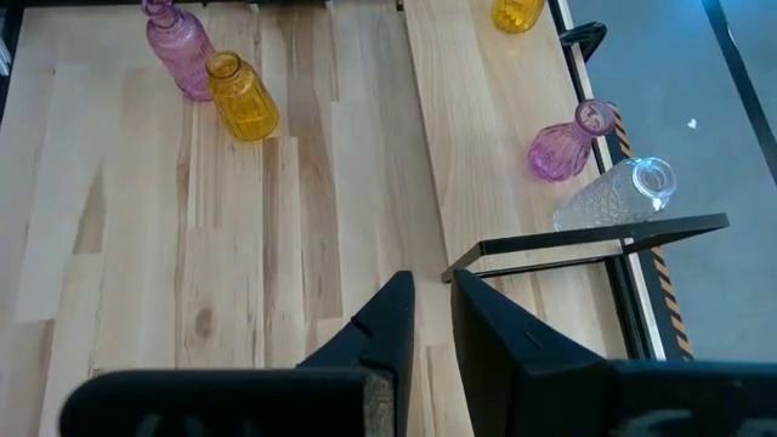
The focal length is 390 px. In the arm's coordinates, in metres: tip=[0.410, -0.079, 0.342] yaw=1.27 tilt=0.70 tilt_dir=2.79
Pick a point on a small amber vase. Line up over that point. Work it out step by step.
Small amber vase: pixel (247, 107)
Going straight down, the gripper lands at: (392, 339)
Offset right in the picture: about -0.169 m
Offset up in the picture: about 0.245 m
Picture right, in the arm's axes = (cos(yaw), sin(yaw)) = (cos(1.27), sin(1.27)) = (0.296, 0.955)
Picture up, in the arm's axes = (-sin(yaw), cos(yaw)) = (-0.955, 0.296)
Move = offset right * picture right + offset up * picture up = -0.169 * (0.296, 0.955) + 0.245 * (-0.955, 0.296) = (-0.284, -0.089) m
Goal = tip + move = (0.410, -0.079) + (-0.284, -0.089) = (0.126, -0.168) m
Distance to move = sqrt((-0.284)^2 + (-0.089)^2) = 0.298 m
Lined up already (within 0.02 m)? 0.298 >= 0.02, so no
